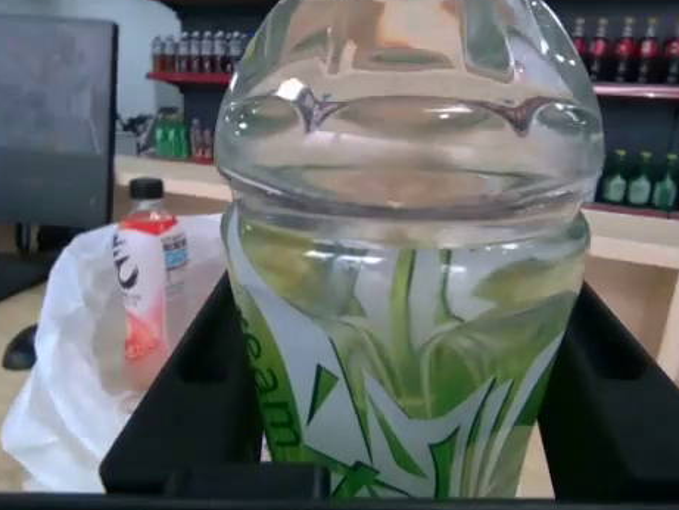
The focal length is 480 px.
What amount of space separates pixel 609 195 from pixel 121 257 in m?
1.84

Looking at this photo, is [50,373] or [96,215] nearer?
[50,373]

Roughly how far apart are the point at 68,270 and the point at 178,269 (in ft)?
0.37

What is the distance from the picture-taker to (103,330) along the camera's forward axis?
1.633 feet

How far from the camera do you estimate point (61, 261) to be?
0.48 metres

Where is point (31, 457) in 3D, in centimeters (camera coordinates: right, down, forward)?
(-22.5, 14.9, 36.3)

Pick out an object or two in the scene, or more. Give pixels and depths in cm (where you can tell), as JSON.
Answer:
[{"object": "pink drink bottle", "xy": [149, 277], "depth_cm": 44.9}, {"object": "green label", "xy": [404, 298]}, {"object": "white shopping bag", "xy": [75, 381], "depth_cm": 42.6}]

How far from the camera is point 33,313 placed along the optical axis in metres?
0.69

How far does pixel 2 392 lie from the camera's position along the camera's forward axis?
505 mm

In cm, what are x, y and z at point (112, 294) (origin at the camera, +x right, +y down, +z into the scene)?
(-23.6, 4.1, 51.5)

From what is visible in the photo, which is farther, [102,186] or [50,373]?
[102,186]

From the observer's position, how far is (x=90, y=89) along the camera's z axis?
694mm

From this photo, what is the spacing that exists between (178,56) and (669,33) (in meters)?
1.86

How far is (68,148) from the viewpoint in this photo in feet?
2.32

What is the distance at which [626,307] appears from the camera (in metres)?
0.54

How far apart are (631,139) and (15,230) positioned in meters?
2.03

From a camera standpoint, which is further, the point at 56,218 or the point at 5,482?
the point at 56,218

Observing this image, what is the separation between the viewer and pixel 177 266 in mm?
470
